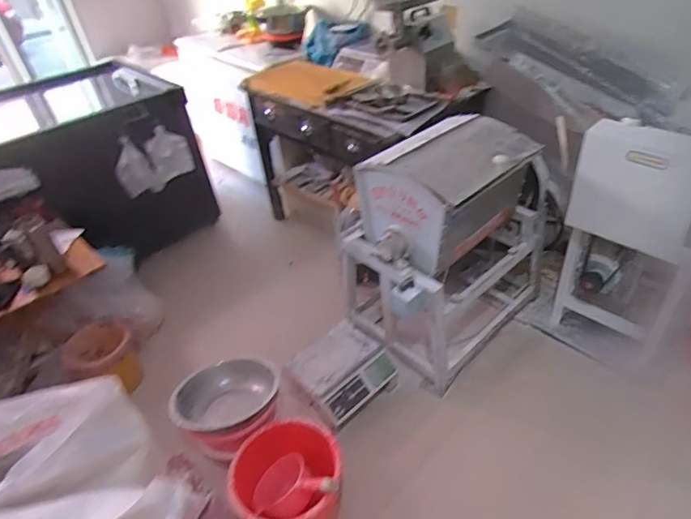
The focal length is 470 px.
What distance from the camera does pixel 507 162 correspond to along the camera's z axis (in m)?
1.51

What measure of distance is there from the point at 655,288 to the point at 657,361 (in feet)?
1.06

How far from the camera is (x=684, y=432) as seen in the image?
172.8cm

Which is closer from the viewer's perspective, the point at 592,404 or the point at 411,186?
the point at 411,186

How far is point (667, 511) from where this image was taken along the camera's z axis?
59.63 inches

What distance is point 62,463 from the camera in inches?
37.56

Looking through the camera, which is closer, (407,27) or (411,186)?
(411,186)

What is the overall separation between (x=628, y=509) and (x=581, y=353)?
66.9cm

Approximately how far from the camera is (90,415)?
1.00 meters

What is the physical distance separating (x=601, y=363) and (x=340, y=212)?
1375 millimetres

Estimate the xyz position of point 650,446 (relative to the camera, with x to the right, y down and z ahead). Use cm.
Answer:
(118.6, 72.4, 171.5)

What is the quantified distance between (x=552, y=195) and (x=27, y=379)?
2260 mm

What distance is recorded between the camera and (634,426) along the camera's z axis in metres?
1.78

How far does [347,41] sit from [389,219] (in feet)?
4.63

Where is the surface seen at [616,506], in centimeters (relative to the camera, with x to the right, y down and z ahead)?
(93.4, 84.7, 152.9)

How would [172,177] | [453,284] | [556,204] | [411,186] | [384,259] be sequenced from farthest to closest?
[172,177] > [453,284] > [556,204] > [384,259] > [411,186]

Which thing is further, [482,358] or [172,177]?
[172,177]

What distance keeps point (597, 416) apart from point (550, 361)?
27.7 centimetres

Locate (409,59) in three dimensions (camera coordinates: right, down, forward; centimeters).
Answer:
(29.3, -89.9, 208.6)

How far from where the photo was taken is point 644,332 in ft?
6.10

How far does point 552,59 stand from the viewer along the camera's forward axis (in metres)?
1.78

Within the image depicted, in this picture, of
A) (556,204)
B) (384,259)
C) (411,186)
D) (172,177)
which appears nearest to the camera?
(411,186)

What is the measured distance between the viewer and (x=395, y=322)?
76.45 inches
